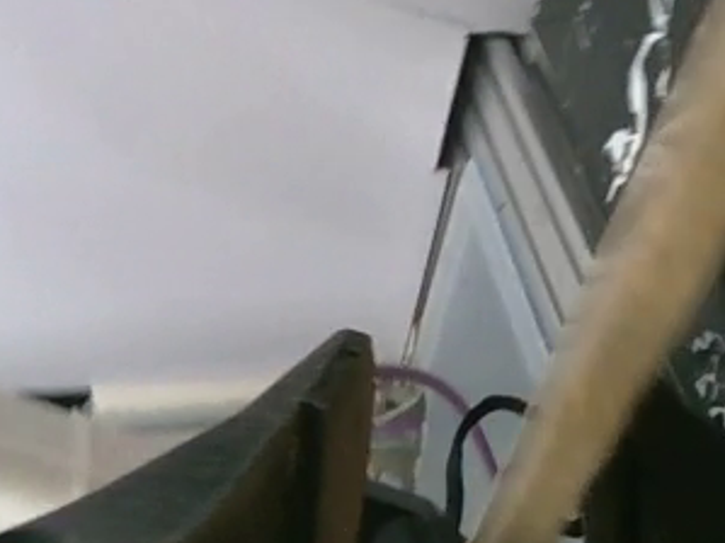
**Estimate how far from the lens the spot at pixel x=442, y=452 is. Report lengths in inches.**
26.1 inches

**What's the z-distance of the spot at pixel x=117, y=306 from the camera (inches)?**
26.4 inches

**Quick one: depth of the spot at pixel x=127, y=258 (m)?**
0.643 meters

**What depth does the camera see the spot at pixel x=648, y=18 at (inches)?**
15.4 inches

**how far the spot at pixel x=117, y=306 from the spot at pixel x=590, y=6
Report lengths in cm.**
36.2 centimeters

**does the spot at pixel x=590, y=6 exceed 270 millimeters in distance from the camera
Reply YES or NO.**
YES

